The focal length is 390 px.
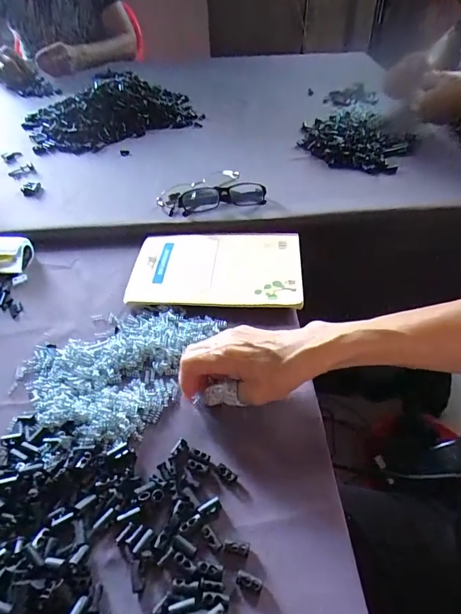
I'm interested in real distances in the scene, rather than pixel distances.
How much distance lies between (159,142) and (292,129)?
0.293 metres

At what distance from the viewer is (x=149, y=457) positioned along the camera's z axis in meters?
0.334

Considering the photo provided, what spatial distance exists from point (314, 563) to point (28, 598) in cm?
19.5

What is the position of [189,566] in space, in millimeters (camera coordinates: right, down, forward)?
(-29, 182, 273)

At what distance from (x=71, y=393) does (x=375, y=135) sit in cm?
66.0

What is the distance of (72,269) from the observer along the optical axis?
1.720 feet

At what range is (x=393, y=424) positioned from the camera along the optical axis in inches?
31.24

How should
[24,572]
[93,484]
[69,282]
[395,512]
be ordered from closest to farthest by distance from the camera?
[24,572] → [93,484] → [395,512] → [69,282]

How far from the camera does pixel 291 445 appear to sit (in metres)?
0.339

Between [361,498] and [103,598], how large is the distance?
0.253 m

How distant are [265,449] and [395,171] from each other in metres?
0.515

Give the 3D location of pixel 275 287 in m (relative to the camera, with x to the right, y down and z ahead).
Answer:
(0.054, -0.023, 0.461)

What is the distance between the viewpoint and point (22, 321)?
462 millimetres

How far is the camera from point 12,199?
2.133 ft

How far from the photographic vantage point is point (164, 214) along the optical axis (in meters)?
0.574

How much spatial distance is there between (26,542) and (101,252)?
14.15 inches

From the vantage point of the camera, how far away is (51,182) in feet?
2.219

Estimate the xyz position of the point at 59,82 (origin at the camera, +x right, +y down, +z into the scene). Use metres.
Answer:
(-0.490, -0.641, 1.114)

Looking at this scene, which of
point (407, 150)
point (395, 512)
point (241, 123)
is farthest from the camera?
point (241, 123)

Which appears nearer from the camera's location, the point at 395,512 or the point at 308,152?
the point at 395,512

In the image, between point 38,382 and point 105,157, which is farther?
point 105,157

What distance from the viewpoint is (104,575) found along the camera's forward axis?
276 mm

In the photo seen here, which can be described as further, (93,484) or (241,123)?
(241,123)
